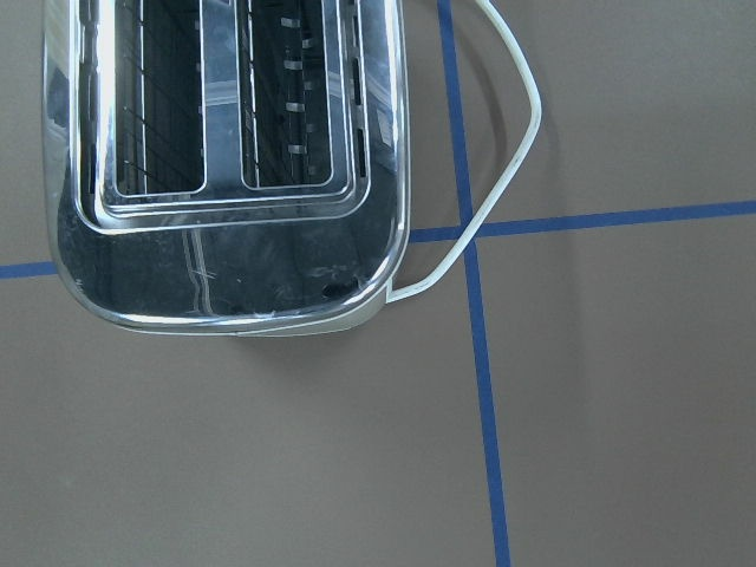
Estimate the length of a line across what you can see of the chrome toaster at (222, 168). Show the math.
Physical size ≈ 15.2 cm
Edge pixels: (44, 168), (409, 168)
Size in the image = 409 - 44 = 365 px
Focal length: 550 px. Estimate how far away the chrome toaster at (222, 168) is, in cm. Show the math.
Depth = focal length * physical size / size in the image = 550 * 15.2 / 365 = 22.9 cm
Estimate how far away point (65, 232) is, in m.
0.223
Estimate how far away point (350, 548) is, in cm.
38.6
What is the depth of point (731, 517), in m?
0.386
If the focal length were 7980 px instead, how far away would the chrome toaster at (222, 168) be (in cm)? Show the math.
Depth = focal length * physical size / size in the image = 7980 * 15.2 / 365 = 332.3 cm
